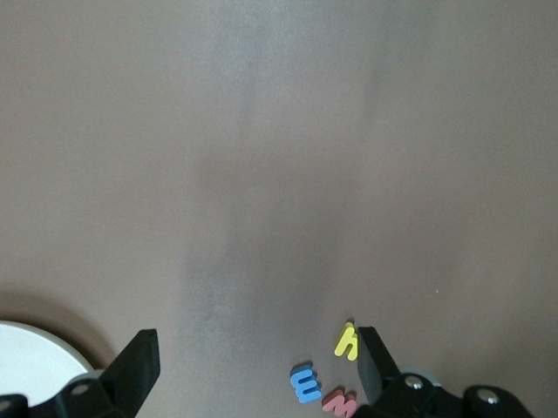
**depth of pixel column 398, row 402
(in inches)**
Pixel column 398, row 402 sits about 3.7 in away.

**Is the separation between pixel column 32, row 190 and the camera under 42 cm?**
Yes

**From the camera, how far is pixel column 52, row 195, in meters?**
Roughly 0.284 m.

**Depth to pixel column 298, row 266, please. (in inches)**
That's 12.2 in.

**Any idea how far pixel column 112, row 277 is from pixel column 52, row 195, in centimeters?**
8.7 cm or so.

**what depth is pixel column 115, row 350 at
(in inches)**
Estimated at 12.7 in.

